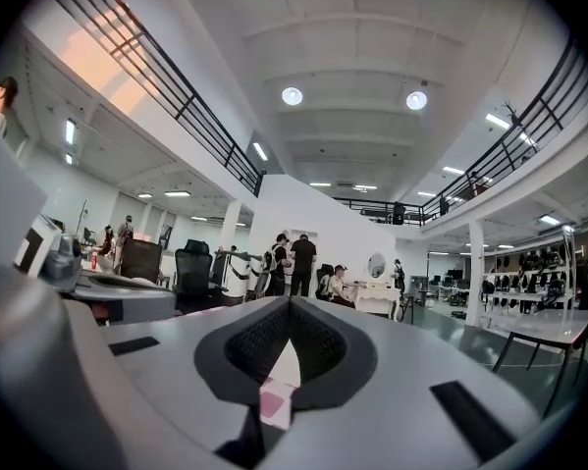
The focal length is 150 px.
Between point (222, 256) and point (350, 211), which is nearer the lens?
Point (222, 256).
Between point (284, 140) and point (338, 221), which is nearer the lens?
Point (338, 221).
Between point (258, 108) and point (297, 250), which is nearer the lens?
Point (297, 250).
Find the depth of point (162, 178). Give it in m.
About 3.35 m.
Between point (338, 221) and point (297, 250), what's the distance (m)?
About 1.44 m.
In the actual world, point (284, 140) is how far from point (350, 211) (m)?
About 4.51 m.
